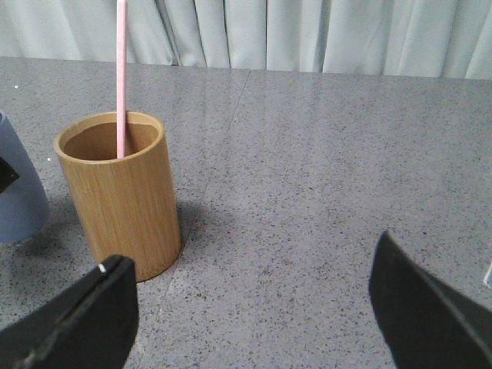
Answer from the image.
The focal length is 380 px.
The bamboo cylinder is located 19.1 cm from the end effector's fingertips.
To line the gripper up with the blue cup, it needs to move 19.1 cm to the left.
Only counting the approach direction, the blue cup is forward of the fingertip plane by 19.6 cm.
